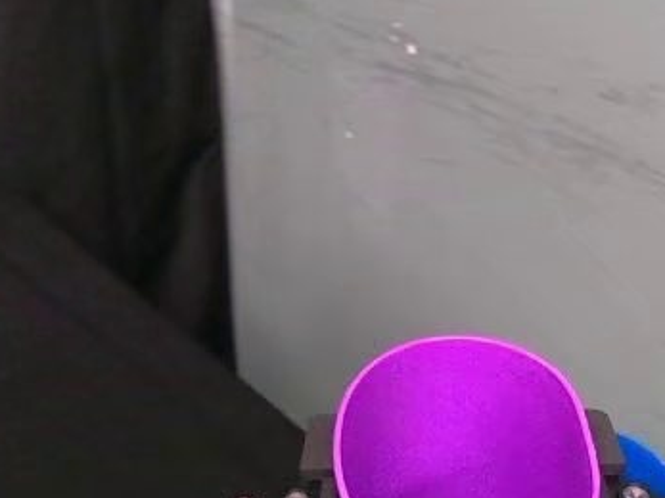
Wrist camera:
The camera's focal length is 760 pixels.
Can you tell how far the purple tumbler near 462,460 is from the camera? about 17.3 cm
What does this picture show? It shows a close view of a purple, cup-like object between dark gripper parts, over a grey surface with dark material beside it.
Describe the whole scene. A bright purple, cup-like object with a pink rim is at the bottom of the view, between two dark gripper parts. Behind it is a smooth grey surface with faint streaks and a few bright specks, and dark material fills the left side. A bit of something blue shows at the lower right edge.
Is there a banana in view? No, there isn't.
